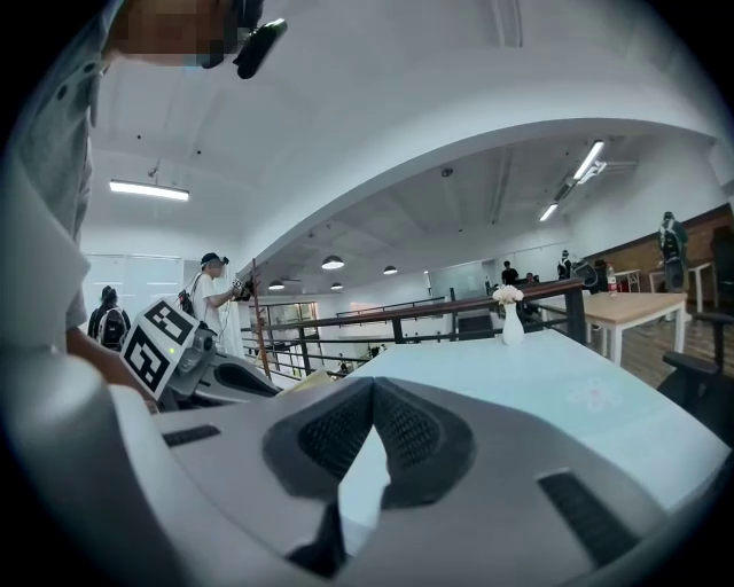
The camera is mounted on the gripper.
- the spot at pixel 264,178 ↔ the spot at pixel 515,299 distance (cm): 395.4
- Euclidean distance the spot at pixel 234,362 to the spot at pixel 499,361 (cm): 80.3
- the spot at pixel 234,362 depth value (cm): 18.9
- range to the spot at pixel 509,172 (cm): 276.8
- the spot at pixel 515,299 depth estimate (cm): 65.4
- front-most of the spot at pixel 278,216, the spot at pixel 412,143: spot at pixel 412,143
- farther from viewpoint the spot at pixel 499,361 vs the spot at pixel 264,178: spot at pixel 264,178
